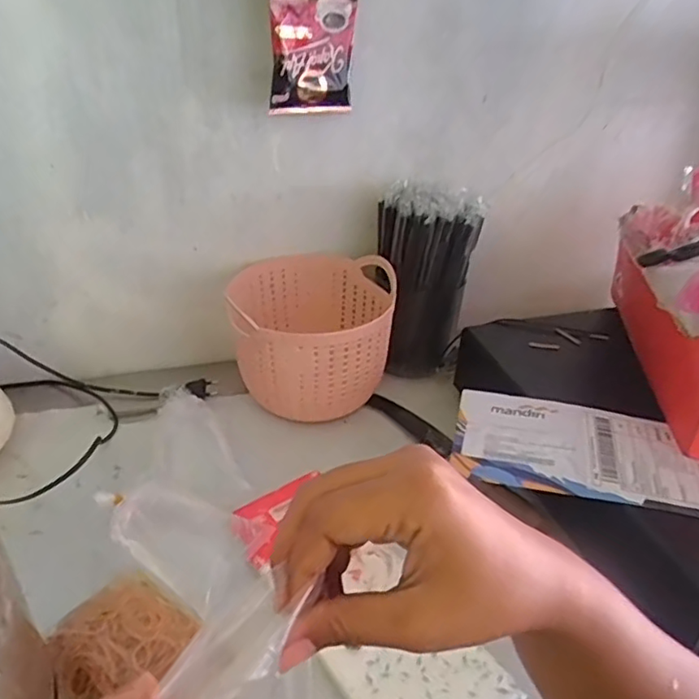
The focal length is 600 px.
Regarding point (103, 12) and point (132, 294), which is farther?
point (132, 294)

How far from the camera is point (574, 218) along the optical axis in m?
0.77

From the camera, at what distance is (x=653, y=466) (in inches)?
19.10

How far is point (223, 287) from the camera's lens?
2.304 feet

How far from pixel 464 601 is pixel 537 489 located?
0.876ft

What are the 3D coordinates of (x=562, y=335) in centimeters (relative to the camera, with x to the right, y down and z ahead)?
(23.2, -1.6, 65.9)

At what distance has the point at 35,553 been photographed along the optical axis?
50.9 centimetres

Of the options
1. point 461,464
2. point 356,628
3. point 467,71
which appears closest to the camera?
point 356,628

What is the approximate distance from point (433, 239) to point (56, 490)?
0.45 m

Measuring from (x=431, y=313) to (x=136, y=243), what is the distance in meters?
0.34

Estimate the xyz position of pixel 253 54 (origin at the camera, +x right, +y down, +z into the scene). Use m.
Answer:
(-0.092, -0.281, 0.574)

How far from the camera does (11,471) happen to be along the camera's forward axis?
0.58 metres

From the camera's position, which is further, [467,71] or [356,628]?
[467,71]

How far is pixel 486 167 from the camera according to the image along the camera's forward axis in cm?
74.9

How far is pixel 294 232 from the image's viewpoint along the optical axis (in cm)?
70.0

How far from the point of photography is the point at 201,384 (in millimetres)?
689

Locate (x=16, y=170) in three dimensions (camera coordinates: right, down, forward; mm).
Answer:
(-323, -174, 585)

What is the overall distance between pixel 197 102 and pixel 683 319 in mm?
482

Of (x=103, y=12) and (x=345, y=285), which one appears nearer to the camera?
(x=103, y=12)

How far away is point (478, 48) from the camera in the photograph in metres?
0.63

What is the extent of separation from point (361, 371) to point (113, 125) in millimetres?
342

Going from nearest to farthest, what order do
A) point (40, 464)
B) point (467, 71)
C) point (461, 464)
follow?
point (461, 464), point (40, 464), point (467, 71)

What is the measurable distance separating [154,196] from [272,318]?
0.643 feet
